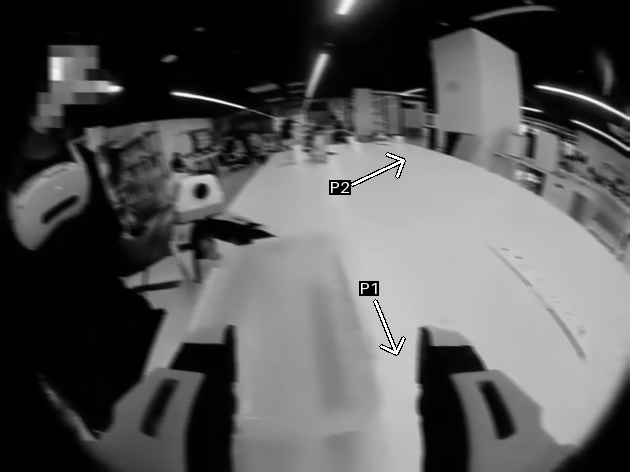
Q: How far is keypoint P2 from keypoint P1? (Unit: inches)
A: About 39.7 in apart.
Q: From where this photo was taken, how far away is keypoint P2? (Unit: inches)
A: It's about 38.3 in away.
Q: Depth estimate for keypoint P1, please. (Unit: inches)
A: The camera is 7.1 in from keypoint P1.
